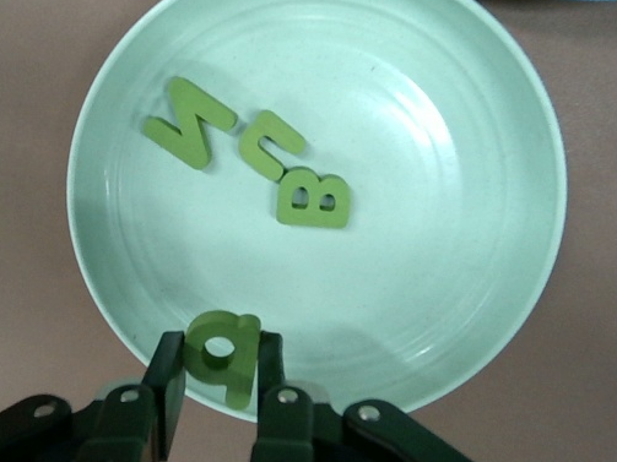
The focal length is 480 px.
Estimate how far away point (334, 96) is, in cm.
20.2
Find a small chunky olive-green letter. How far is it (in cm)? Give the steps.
Position in the image: (269, 128)
Opposite edges: (252, 167), (287, 124)
Apparent span = √((287 − 252)² + (167 − 124)²) = 55 px
Physical span ≈ 2.3 cm
Depth = focal length × physical span ÷ apparent span = 480 × 2.3 ÷ 55 = 20.1 cm
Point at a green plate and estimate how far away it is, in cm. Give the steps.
Position in the image: (411, 94)
Opposite edges: (81, 115), (560, 232)
Apparent span = √((560 − 81)² + (232 − 115)²) = 493 px
Physical span ≈ 19.3 cm
Depth = focal length × physical span ÷ apparent span = 480 × 19.3 ÷ 493 = 18.8 cm
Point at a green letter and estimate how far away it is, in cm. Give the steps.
Position in the image: (185, 141)
Opposite edges: (170, 151), (207, 95)
Apparent span = √((207 − 170)² + (151 − 95)²) = 67 px
Physical span ≈ 2.9 cm
Depth = focal length × physical span ÷ apparent span = 480 × 2.9 ÷ 67 = 20.8 cm
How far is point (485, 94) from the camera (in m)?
0.19
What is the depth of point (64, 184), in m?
0.23
